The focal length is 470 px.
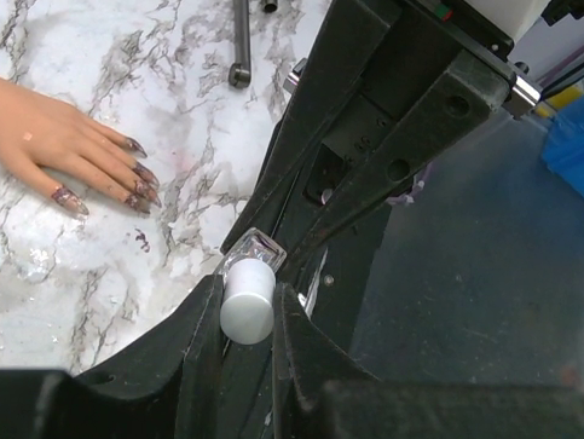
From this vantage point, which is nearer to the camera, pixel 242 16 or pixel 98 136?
pixel 98 136

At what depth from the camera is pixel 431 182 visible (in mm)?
661

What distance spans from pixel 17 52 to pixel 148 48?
0.135 meters

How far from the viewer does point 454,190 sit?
67.6cm

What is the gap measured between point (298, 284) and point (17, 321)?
27.1cm

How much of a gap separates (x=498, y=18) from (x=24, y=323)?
0.396 meters

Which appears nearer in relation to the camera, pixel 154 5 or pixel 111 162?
pixel 111 162

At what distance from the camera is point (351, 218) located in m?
0.196

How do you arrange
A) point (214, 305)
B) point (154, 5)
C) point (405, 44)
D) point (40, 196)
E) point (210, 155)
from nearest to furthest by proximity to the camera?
point (214, 305) → point (405, 44) → point (40, 196) → point (210, 155) → point (154, 5)

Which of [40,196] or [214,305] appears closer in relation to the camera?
[214,305]

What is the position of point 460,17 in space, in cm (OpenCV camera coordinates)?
(5.6, -6.7, 16.2)

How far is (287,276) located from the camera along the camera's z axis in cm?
20.8

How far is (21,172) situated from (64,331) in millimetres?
145

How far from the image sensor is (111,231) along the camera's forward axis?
44.1cm

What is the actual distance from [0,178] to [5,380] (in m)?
0.453

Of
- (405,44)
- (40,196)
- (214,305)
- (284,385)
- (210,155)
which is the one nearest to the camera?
(284,385)

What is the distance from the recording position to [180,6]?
577mm

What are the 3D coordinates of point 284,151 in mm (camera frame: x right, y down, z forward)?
(-3, -27, 192)

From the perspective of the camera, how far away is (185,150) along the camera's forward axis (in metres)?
0.509

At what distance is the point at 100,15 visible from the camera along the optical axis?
521 millimetres

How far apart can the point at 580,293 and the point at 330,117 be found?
696mm

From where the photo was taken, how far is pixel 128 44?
0.524m

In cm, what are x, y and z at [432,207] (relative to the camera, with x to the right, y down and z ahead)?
(18.7, -1.6, 64.5)
